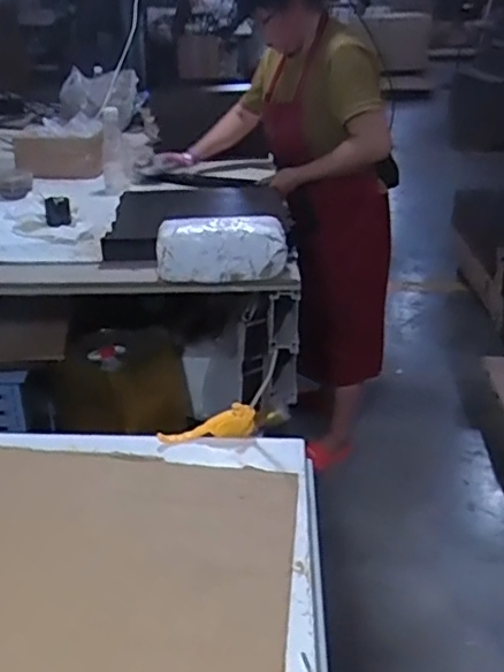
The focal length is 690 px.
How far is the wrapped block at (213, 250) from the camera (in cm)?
135.4
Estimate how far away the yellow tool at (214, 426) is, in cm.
90.4
